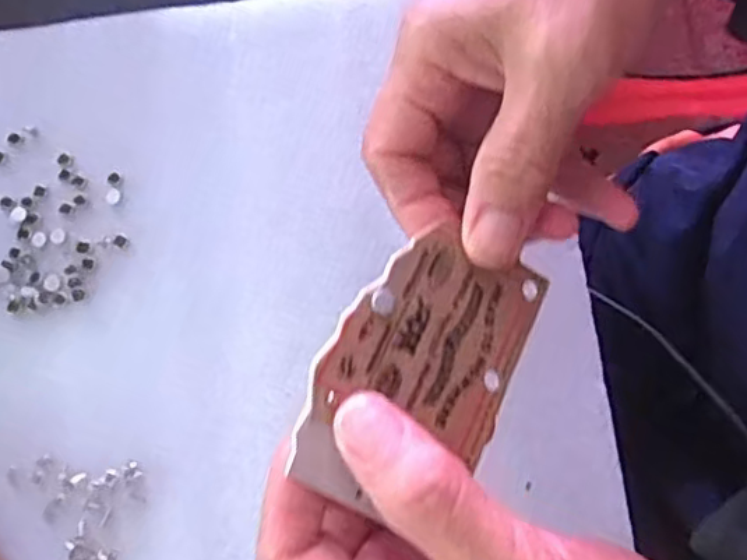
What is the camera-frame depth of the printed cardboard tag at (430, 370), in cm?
22.7
